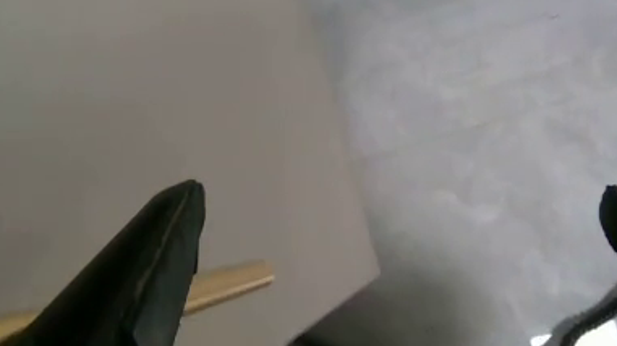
Tell me how far into the scene the surface at (527, 147) sits, measured from the camera. Judging by eye, the surface at (527, 147) is 0.683 meters from the camera.
What's the camera depth reading for the surface at (496, 308)? Measured from the camera, the surface at (496, 308) is 0.674 meters away.
Report the depth value at the surface at (483, 144). In this image, the depth of the surface at (483, 144) is roughly 0.701 meters.
